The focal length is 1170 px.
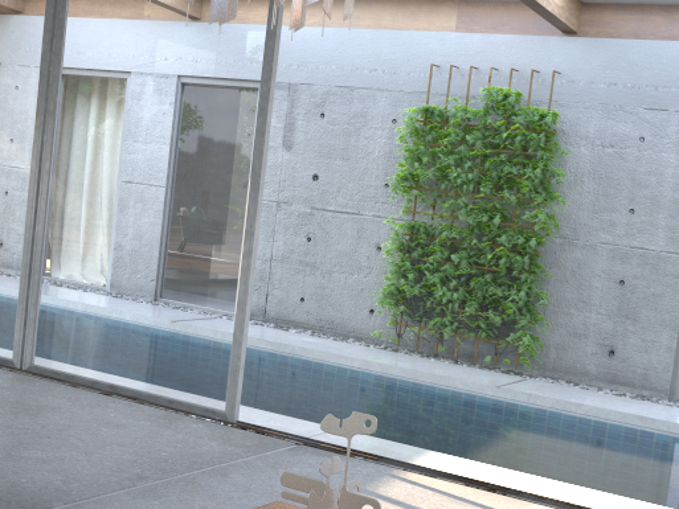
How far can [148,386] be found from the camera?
763cm

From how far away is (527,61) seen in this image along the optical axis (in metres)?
10.7

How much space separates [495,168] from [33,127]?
4.32 m

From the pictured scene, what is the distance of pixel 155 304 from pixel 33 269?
1092 millimetres

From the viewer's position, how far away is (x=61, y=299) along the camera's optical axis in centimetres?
801

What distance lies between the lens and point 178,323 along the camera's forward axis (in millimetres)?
7514

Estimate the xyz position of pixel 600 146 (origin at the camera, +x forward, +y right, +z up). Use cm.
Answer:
(1036, 229, 95)

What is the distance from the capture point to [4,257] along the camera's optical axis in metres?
8.28

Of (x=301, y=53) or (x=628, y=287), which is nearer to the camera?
(x=628, y=287)

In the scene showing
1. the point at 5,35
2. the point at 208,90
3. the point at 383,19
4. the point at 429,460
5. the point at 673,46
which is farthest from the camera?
the point at 383,19

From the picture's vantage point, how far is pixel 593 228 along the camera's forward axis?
409 inches

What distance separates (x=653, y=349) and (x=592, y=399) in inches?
33.7

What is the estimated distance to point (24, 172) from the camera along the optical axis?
26.9 feet

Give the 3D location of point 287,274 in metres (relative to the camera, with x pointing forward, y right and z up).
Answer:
(11.99, -0.53, -0.20)

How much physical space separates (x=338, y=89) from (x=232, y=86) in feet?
14.7

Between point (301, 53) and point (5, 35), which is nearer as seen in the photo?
point (5, 35)

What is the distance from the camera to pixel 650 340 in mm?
10142

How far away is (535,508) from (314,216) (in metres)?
6.10

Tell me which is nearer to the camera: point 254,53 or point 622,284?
point 254,53

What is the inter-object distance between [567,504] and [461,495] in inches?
22.3

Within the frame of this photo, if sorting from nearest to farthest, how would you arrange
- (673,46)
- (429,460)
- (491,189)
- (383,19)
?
(429,460) → (673,46) → (491,189) → (383,19)

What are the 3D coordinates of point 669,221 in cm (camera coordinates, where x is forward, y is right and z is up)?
(1006, 281, 28)

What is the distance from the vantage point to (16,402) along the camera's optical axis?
716 cm
